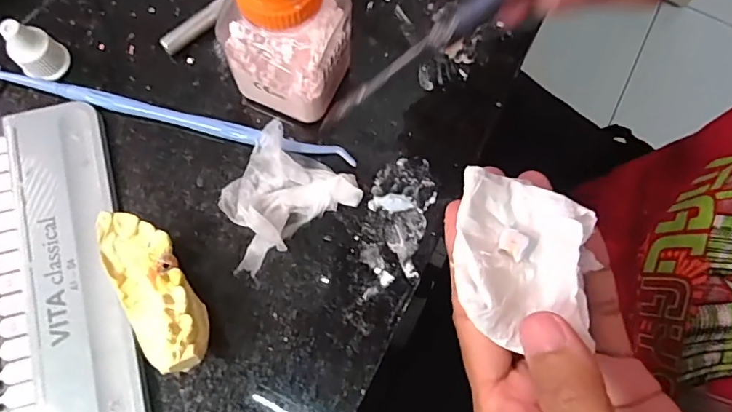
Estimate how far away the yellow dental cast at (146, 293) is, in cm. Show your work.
Edge pixels: (120, 212), (189, 371)
Actual size ≈ 6.5 cm
Size in the image = sqrt((189 - 120)^2 + (371 - 212)^2) = 173 px
Focal length ≈ 480 px
Distance from the camera = focal length * actual size / size in the image = 480 * 6.5 / 173 = 18.0 cm
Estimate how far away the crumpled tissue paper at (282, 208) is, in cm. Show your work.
Edge pixels: (319, 162), (236, 271)
Actual size ≈ 5.7 cm
Size in the image = sqrt((319 - 236)^2 + (271 - 162)^2) = 137 px
Distance from the camera = focal length * actual size / size in the image = 480 * 5.7 / 137 = 20.0 cm
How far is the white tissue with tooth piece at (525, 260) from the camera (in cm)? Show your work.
Edge pixels: (520, 179), (520, 354)
Actual size ≈ 6.3 cm
Size in the image = 354 - 179 = 175 px
Distance from the camera = focal length * actual size / size in the image = 480 * 6.3 / 175 = 17.3 cm
